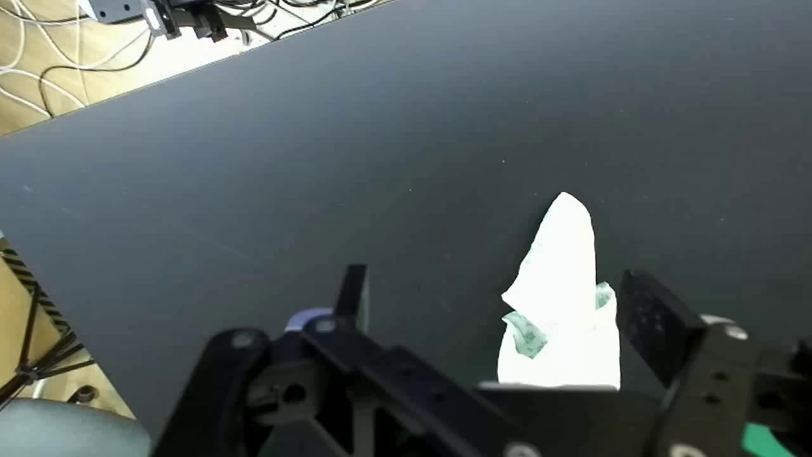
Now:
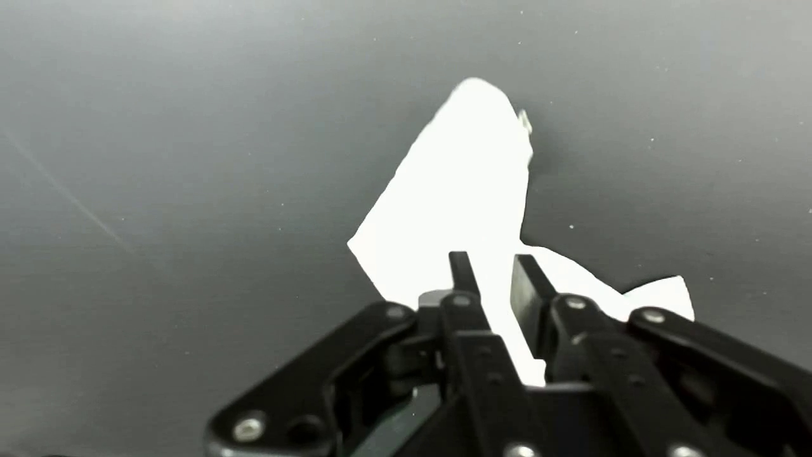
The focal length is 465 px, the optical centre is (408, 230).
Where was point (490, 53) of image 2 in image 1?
[426, 87]
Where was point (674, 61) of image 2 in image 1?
[522, 60]
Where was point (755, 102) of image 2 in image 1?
[571, 66]
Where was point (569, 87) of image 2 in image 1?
[474, 90]
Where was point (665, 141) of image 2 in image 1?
[533, 101]
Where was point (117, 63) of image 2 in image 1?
[223, 159]
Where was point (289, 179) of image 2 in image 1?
[340, 190]
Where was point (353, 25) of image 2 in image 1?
[349, 96]
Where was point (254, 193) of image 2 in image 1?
[322, 204]
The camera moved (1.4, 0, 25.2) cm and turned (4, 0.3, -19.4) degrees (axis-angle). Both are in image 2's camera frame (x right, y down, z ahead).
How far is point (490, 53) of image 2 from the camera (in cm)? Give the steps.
In image 1: (426, 87)
Lens distortion: small
With the camera's turn undone = (426, 87) rotated by (-4, -0.3, 19.4) degrees = (464, 135)
Shift in y = 135 - 53 = 82 px
Pixels from centre = 135 - 230 = -95 px
Depth = (focal length * move down - pixels from centre * move ahead) / shift = (465 * 0 - (-95) * 25.2) / 82 = (0 - (-2394)) / 82 = 2394 / 82 = 29.2 cm
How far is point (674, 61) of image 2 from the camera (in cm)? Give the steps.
In image 1: (522, 60)
Lens distortion: small
With the camera's turn undone = (522, 60) rotated by (-4, -0.3, 19.4) degrees = (561, 141)
Shift in x = 561 - 674 = -113 px
Pixels from centre = 561 - 408 = 153 px
Depth = (focal length * move right - pixels from centre * move ahead) / shift = (465 * 1.4 - 153 * 25.2) / (-113) = (651 - 3855.6) / (-113) = -3204.6 / (-113) = 28.4 cm
